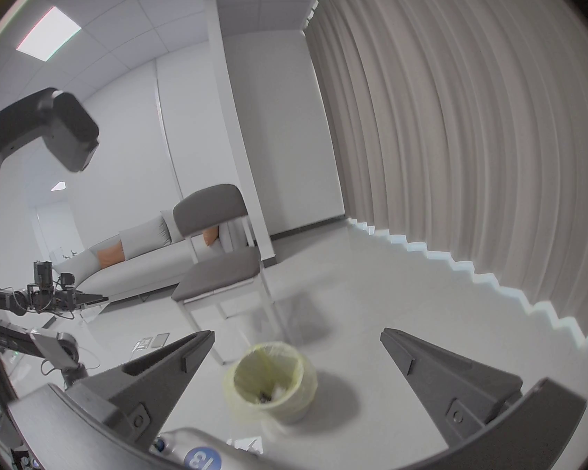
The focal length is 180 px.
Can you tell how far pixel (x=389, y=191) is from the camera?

Approximately 1452 millimeters.

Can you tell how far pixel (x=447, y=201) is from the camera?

Approximately 947 millimeters.

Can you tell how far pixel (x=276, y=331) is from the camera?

Approximately 752 millimeters.

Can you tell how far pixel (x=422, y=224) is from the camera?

Approximately 1231 millimeters.

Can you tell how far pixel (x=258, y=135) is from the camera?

Approximately 1999 millimeters.

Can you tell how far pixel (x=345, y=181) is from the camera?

Approximately 2182 millimeters.

